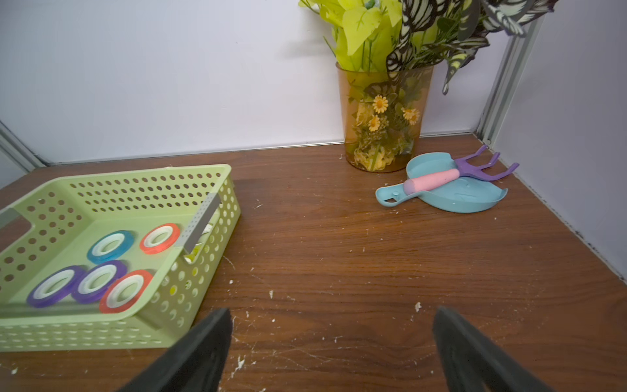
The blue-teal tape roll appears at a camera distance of 34.5 cm.
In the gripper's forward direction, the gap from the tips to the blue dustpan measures 25.9 cm.
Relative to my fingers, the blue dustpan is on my right.
